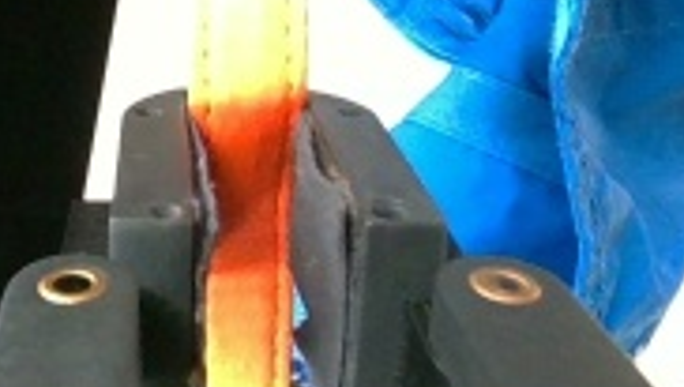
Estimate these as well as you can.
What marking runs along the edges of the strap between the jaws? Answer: A line of stitching
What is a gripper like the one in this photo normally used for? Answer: Grasping and holding objects
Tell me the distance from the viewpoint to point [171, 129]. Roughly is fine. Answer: 0.10 metres
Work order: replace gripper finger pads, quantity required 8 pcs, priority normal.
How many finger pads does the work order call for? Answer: 8 pcs
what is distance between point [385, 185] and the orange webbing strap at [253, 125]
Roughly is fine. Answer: 0.03 metres
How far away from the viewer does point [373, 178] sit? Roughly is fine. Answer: 0.09 metres
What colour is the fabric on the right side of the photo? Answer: The fabric on the right is bright blue.
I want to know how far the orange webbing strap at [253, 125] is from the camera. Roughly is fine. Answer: 0.11 metres
